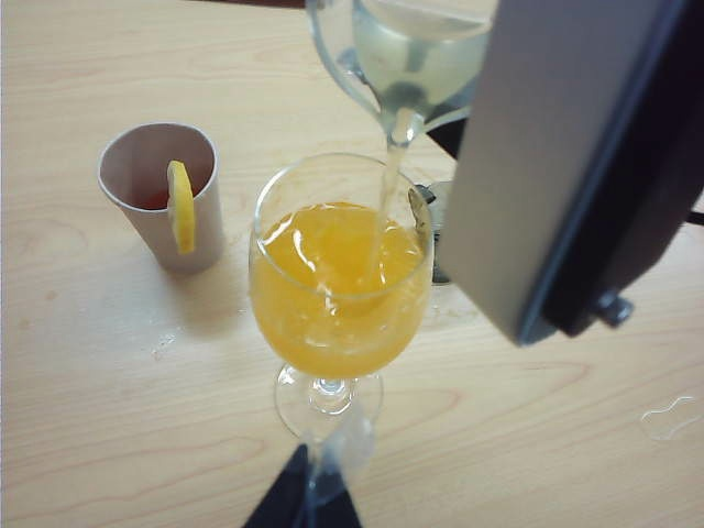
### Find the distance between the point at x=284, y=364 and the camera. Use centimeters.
35.1

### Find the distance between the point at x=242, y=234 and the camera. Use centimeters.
40.3

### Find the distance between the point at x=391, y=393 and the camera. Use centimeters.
34.7

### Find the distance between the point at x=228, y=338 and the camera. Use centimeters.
35.8

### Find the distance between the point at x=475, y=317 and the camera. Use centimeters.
38.3

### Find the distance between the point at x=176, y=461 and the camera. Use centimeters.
31.4

